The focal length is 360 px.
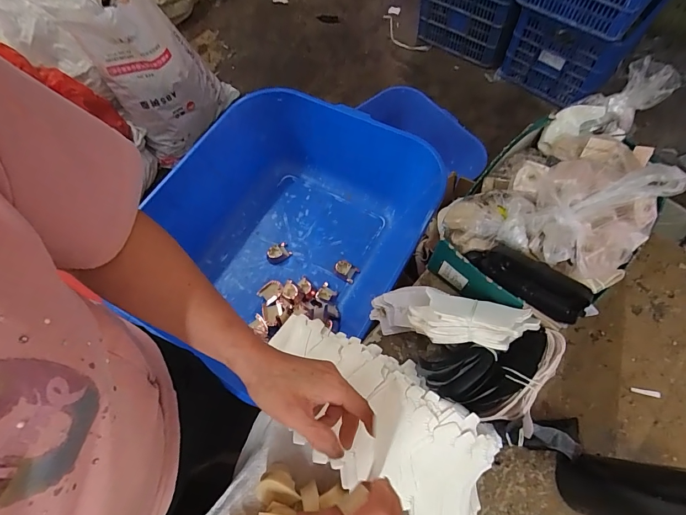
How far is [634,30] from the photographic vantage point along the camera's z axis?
142.8 centimetres

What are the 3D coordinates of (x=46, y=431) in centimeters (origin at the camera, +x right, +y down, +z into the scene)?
(-14.4, 8.5, 17.4)

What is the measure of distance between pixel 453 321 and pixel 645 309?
0.302 m

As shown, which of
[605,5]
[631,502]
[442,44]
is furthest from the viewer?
[442,44]

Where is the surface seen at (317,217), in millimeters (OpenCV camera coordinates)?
(-62, -97, 887)

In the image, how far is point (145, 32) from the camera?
1.195 metres

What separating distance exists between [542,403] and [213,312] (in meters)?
0.417

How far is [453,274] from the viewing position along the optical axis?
48.3cm

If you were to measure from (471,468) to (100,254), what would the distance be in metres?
0.422

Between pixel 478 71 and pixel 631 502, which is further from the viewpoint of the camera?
pixel 478 71

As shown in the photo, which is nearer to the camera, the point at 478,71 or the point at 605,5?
the point at 605,5

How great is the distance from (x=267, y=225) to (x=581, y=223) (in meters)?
0.654

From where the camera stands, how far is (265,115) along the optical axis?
866 mm

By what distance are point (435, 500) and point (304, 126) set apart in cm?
77.1

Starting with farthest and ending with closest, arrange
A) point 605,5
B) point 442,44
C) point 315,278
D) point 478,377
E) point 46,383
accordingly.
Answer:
point 442,44 → point 605,5 → point 315,278 → point 478,377 → point 46,383

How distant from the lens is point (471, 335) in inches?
16.62

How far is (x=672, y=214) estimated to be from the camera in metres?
0.976

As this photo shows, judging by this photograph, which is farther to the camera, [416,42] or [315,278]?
[416,42]

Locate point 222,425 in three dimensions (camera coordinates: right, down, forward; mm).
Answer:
(-227, 318, 674)

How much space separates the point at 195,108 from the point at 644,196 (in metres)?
1.453

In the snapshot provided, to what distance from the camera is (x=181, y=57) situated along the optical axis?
4.352 ft

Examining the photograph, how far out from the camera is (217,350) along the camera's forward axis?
1.009 feet

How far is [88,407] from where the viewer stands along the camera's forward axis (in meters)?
0.196
